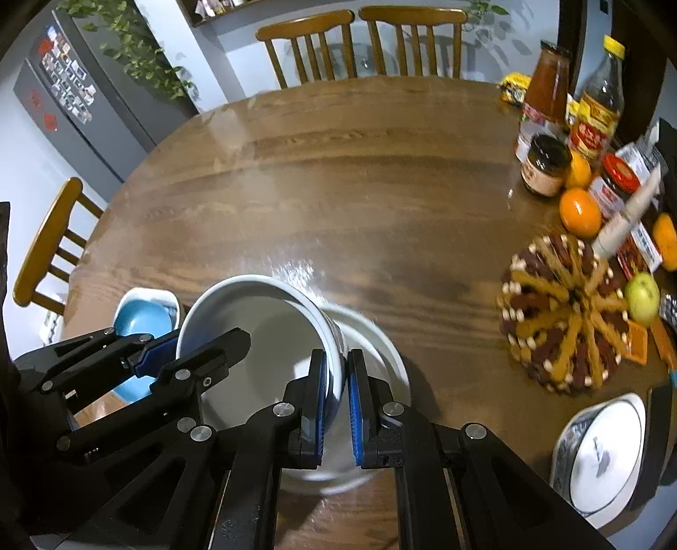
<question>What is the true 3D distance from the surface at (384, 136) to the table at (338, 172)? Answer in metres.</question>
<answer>Close to 0.099 meters.</answer>
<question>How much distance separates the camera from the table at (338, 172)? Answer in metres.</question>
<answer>0.337 meters, roughly.</answer>
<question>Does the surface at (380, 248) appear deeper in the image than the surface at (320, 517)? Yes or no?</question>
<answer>yes</answer>
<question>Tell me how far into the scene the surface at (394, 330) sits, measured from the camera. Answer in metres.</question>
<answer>About 0.230 meters from the camera.</answer>
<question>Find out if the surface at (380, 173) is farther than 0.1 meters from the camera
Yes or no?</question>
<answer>yes</answer>
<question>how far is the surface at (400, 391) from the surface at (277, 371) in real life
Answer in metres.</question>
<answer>I get 0.086 meters.</answer>
